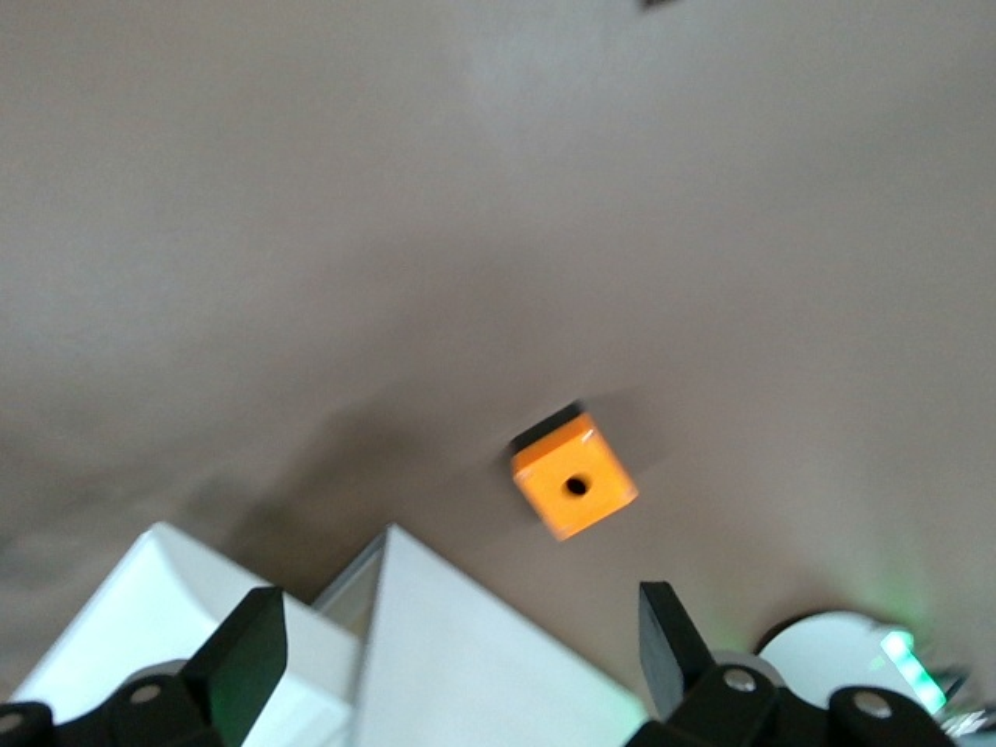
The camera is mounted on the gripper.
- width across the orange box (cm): 8
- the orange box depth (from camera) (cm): 49
